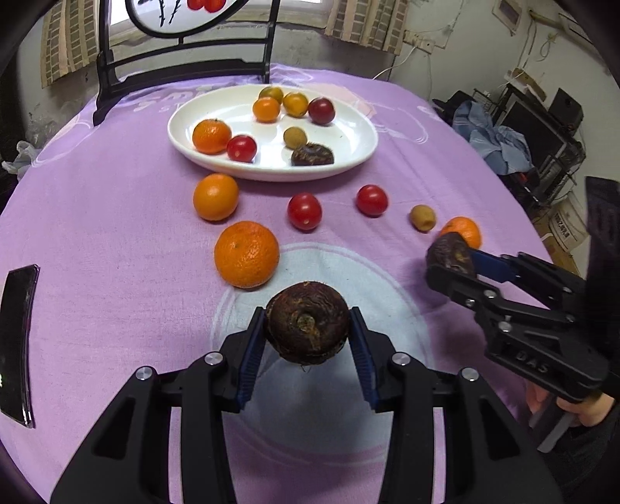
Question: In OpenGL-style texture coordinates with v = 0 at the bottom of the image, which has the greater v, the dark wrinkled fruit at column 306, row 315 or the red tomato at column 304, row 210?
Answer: The red tomato

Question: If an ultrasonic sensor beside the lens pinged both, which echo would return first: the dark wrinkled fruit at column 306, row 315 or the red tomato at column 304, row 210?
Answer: The dark wrinkled fruit

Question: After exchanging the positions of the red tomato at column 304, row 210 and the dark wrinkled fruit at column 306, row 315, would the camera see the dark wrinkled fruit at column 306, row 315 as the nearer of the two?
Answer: No

